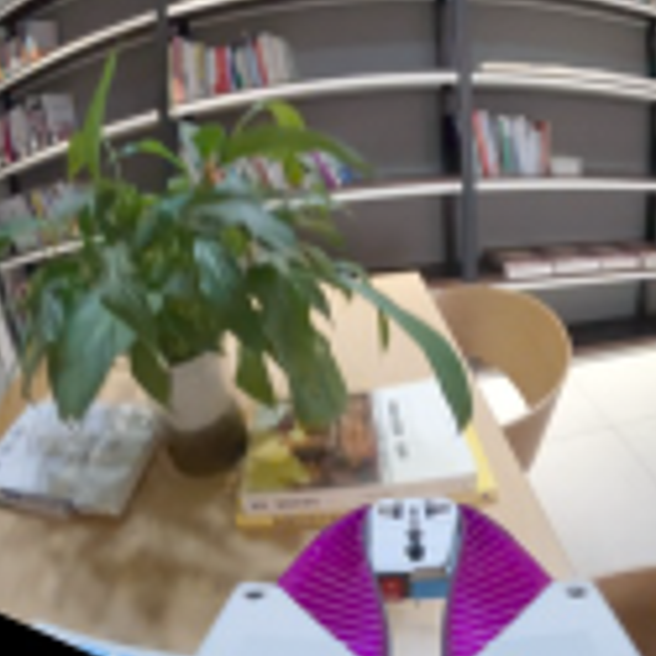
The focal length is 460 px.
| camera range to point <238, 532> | 38.3 centimetres. |
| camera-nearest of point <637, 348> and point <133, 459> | Point <133, 459>. |
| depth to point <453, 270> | 189.6 centimetres. |
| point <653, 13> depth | 119.9 centimetres. |
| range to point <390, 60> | 165.1 centimetres. |
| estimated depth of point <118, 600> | 31.3 centimetres. |
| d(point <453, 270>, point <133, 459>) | 167.0 centimetres. |
